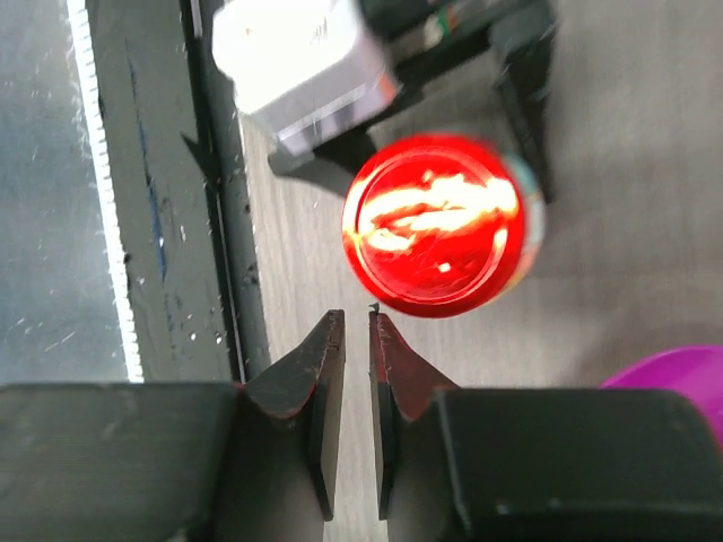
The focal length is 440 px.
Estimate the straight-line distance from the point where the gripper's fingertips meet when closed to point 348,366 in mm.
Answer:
180

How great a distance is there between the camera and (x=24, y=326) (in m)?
0.484

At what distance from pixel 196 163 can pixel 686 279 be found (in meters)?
0.340

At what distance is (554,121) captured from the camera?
244mm

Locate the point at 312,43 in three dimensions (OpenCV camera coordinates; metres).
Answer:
(-0.013, -0.059, 0.113)

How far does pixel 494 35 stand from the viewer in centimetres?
15.1

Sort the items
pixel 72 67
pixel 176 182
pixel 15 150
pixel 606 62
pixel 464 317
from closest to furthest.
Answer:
pixel 606 62 → pixel 464 317 → pixel 176 182 → pixel 72 67 → pixel 15 150

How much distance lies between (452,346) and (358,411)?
0.090 meters

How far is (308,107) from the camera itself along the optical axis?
0.400 feet

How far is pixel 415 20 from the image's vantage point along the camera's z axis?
0.157m

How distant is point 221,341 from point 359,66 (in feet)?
1.000

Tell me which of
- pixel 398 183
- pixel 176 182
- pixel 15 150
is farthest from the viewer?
pixel 15 150

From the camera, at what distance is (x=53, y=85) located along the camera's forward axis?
0.408m

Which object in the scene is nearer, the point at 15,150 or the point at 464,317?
the point at 464,317

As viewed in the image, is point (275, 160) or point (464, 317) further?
point (464, 317)

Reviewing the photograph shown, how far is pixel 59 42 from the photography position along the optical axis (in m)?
0.397

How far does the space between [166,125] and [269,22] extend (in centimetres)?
28.1

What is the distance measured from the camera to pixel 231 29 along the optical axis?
0.410ft

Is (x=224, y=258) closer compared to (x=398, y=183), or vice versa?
(x=398, y=183)

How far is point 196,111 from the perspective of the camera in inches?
13.76

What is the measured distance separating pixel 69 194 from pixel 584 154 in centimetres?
44.2

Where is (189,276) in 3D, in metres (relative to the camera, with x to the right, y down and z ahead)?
(-0.148, 0.005, 0.375)

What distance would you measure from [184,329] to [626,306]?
1.095 feet

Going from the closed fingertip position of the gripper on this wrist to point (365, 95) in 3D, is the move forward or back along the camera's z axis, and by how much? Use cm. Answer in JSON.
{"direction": "back", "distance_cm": 2.8}

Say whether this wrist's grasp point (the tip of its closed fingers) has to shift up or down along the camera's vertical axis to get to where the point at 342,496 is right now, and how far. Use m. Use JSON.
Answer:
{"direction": "down", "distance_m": 0.157}

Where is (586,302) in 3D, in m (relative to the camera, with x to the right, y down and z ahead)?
(0.127, 0.018, 0.250)

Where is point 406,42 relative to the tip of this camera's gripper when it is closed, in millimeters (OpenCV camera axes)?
(18, -101, 11)
